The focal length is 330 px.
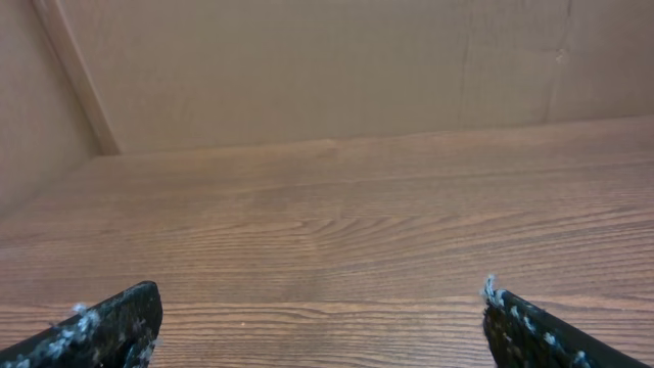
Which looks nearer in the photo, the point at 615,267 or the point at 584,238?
the point at 615,267

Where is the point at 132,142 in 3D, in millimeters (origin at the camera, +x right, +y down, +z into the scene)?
(-397, -85, 668)

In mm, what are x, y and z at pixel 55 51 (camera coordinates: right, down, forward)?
(-491, -240, 593)

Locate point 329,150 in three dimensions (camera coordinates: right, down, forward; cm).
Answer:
(0.3, -5.9, 58.0)

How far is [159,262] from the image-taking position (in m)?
0.376

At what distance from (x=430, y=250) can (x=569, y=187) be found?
214 millimetres

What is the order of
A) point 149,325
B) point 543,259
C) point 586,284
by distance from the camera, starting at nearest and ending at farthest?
point 149,325
point 586,284
point 543,259

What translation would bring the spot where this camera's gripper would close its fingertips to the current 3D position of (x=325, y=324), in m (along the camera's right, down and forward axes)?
(-0.001, 0.085, 0.186)

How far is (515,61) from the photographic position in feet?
1.766

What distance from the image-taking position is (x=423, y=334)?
26.3cm

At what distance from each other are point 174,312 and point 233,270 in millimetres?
67

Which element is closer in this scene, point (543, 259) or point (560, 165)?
point (543, 259)

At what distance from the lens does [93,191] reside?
552 mm

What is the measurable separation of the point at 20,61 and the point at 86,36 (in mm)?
111

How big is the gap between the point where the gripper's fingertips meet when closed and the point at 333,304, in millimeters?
217

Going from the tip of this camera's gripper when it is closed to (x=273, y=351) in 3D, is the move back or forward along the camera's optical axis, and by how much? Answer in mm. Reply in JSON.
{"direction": "forward", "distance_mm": 170}

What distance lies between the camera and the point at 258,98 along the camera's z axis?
602 mm

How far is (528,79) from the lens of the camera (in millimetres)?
550

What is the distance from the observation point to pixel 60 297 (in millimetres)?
344

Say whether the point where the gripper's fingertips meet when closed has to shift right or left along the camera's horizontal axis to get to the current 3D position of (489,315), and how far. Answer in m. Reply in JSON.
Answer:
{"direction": "right", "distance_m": 0.047}

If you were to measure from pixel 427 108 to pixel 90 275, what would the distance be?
1.794 ft

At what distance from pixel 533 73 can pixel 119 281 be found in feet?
2.174

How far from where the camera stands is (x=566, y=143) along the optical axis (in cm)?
50.7

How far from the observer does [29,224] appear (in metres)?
0.483

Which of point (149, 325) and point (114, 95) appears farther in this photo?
point (114, 95)

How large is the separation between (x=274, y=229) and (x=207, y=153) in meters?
0.305

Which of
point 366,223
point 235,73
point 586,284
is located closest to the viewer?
point 586,284
